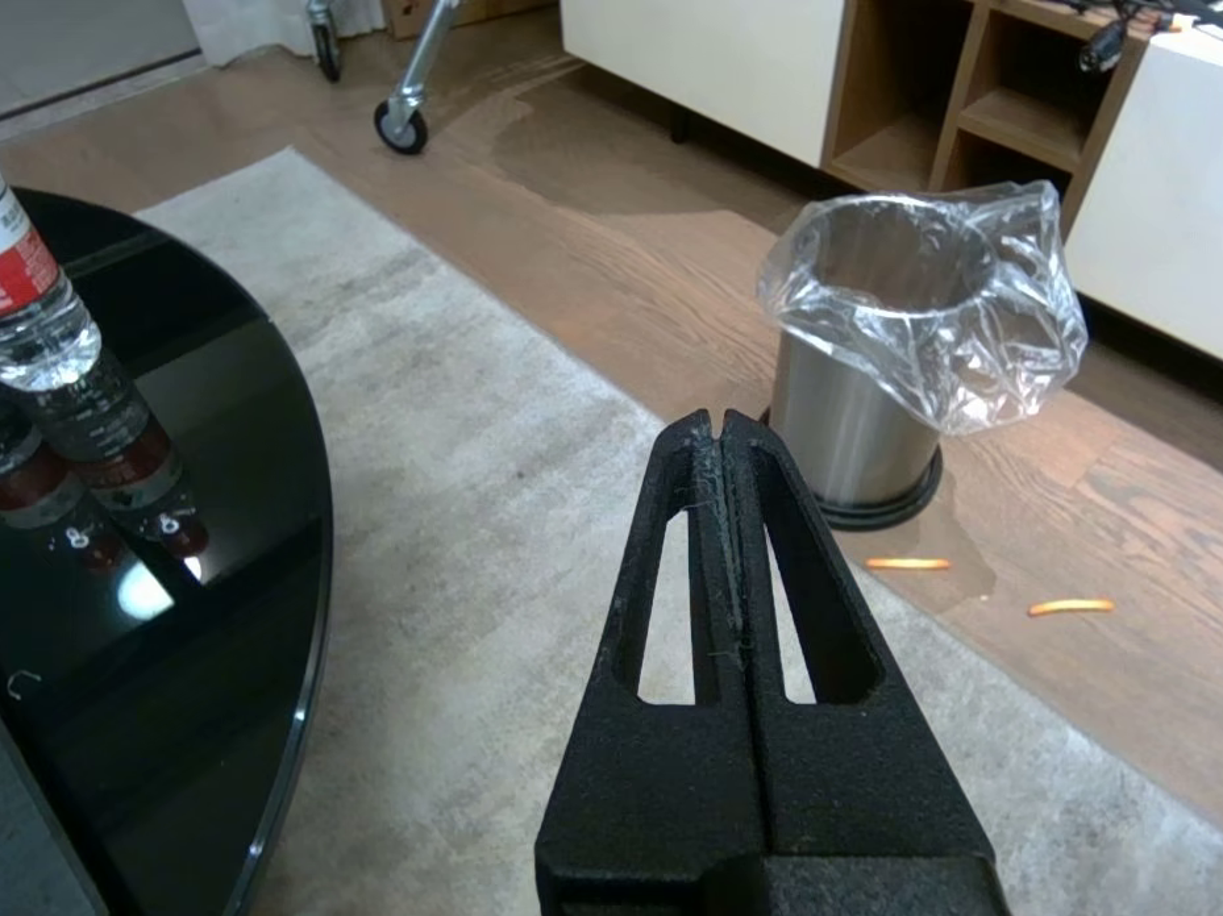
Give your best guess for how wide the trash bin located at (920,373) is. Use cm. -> Approximately 30.7 cm.
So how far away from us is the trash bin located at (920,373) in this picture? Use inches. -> I'd say 30.4 in.
